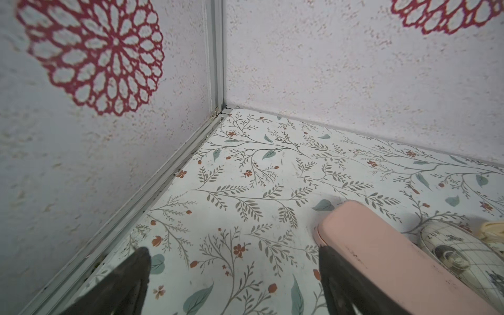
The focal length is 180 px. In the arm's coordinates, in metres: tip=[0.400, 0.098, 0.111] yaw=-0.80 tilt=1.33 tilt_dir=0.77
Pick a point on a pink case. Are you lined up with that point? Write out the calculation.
Pink case: at (382, 259)
Where the gripper would land, going straight down: (235, 308)
Error right in the picture ≈ 0.140 m
Error up in the picture ≈ 0.027 m
Picture right, in the arm's axes = (cos(yaw), sin(yaw)) = (cos(-0.80), sin(-0.80)) = (0.697, -0.717)
Picture up, in the arm's axes = (-sin(yaw), cos(yaw)) = (0.717, 0.697)
Move = error right * picture right + error up * picture up = 0.140 * (0.697, -0.717) + 0.027 * (0.717, 0.697) = (0.117, -0.082) m
Target = tip + move = (0.400, 0.098) + (0.117, -0.082) = (0.517, 0.016) m
Distance to move = sqrt(0.117^2 + (-0.082)^2) = 0.143 m
Lined up (within 0.02 m)? 0.143 >= 0.02, so no
